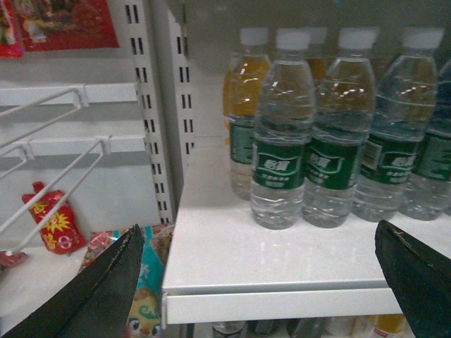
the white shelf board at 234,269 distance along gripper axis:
13.8 cm
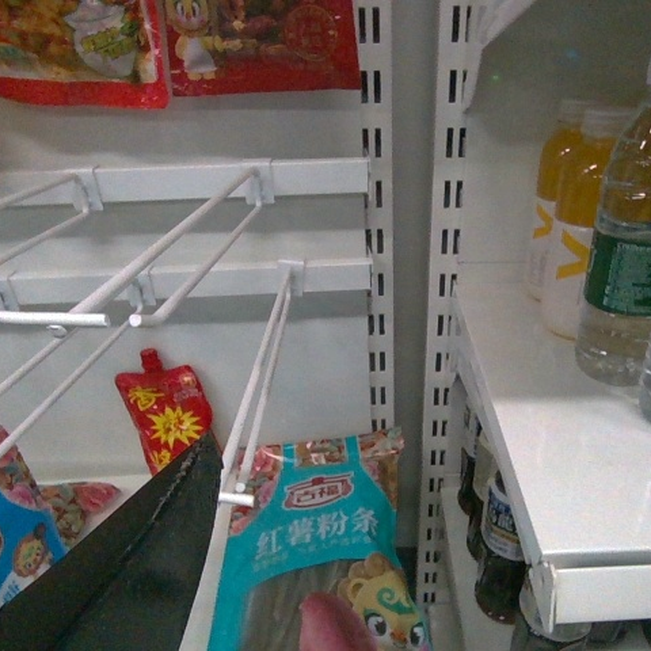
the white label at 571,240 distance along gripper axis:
34.1 cm
